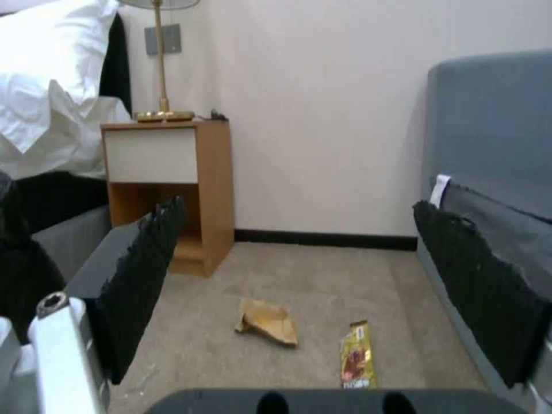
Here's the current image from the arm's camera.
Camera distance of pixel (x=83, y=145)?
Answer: Pixel (x=83, y=145) is at a depth of 104.4 centimetres.
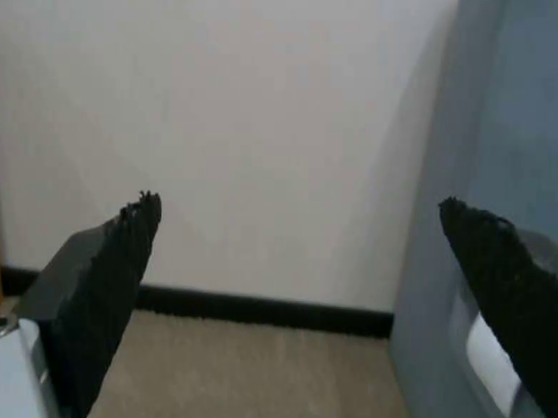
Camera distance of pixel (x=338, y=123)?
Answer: Pixel (x=338, y=123) is at a depth of 66.1 centimetres.
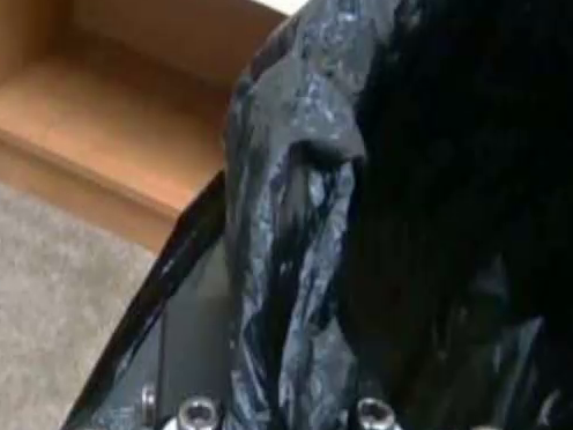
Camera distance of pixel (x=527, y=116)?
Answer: Pixel (x=527, y=116) is at a depth of 18.8 centimetres.
